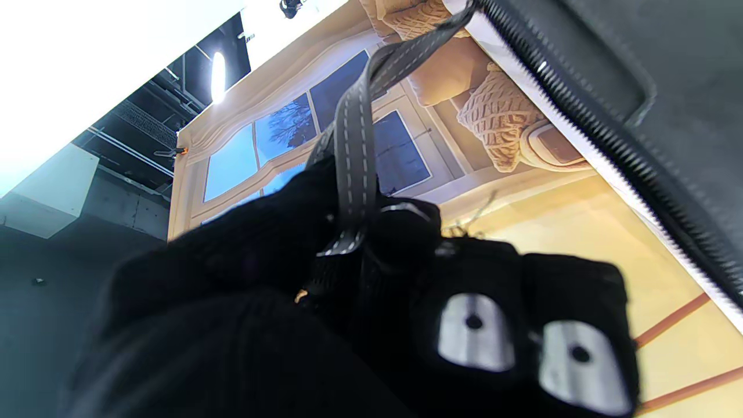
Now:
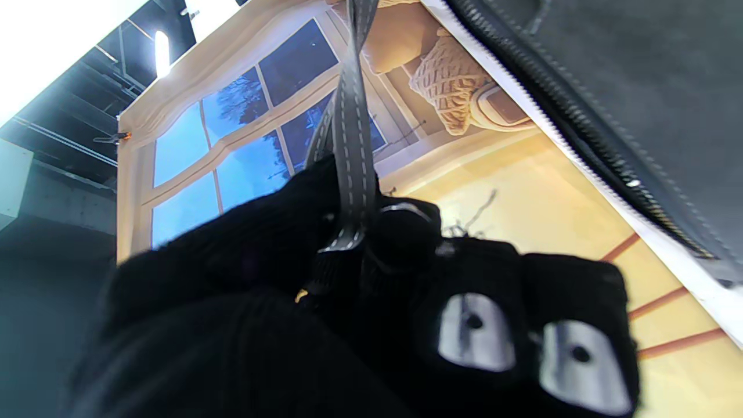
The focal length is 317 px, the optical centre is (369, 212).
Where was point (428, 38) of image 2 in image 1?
[477, 72]
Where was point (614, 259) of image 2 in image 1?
[678, 319]
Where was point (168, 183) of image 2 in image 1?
[218, 198]
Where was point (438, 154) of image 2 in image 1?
[484, 190]
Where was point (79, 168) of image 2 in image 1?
[136, 174]
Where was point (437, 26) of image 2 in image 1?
[487, 61]
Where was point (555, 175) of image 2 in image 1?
[612, 221]
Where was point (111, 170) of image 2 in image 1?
[164, 179]
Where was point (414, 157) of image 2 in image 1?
[459, 192]
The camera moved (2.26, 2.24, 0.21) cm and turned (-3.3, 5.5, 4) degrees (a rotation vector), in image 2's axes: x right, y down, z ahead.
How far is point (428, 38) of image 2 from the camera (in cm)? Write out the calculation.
Match in image 1: (477, 72)
Lens distortion: small
Corrected for the turn = (477, 72) rotated by (3.3, -5.5, -4) degrees = (436, 47)
Parallax in y = 47 - 38 = 9 px, too small to triangulate
Depth by eye ~ 76.1 cm
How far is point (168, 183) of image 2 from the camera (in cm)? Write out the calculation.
Match in image 1: (218, 198)
Lens distortion: small
Corrected for the turn = (218, 198) rotated by (3.3, -5.5, -4) degrees = (177, 191)
Parallax in x = 177 - 168 = 9 px, too small to triangulate
Depth by eye ~ 86.0 cm
